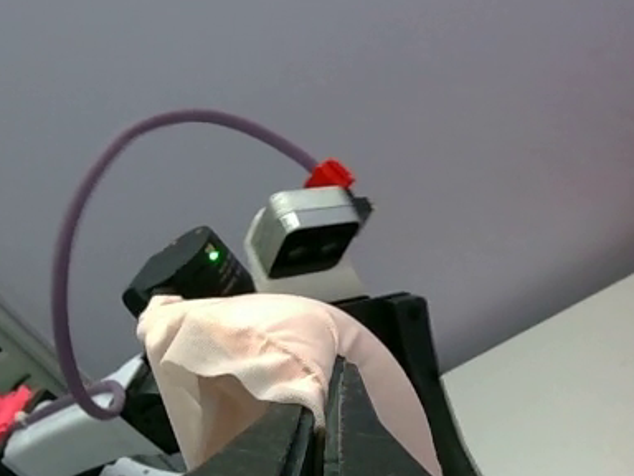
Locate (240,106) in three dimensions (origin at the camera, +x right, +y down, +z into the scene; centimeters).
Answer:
(-7.7, -13.2, 67.9)

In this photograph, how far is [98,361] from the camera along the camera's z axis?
779mm

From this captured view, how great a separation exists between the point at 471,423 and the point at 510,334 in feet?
0.533

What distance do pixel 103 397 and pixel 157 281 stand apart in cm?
15.4

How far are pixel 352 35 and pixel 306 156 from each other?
0.130 meters

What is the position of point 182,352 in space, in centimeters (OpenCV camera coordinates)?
(-2.9, 2.5, 14.1)

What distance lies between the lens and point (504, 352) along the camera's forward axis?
765 mm

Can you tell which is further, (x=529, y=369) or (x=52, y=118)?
(x=529, y=369)

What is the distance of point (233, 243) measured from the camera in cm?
73.5

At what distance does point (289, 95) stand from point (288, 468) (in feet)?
2.035

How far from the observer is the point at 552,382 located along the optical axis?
2.256 feet

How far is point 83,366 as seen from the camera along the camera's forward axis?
0.779 m

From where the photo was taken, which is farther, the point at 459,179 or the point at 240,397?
the point at 459,179

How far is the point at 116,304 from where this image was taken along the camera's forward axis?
75.2 centimetres

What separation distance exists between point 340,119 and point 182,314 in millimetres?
568

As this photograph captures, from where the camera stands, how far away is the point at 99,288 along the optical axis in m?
0.742

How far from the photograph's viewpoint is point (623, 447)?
0.577 m

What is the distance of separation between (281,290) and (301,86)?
1.314 feet

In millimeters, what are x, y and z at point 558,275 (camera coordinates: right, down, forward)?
(301, 46, 792)

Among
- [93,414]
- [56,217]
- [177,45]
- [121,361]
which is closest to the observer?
[93,414]

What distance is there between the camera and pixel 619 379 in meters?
0.642

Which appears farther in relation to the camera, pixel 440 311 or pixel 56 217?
pixel 440 311

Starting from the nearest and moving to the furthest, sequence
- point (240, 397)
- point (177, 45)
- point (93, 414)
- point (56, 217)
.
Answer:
point (240, 397), point (93, 414), point (177, 45), point (56, 217)
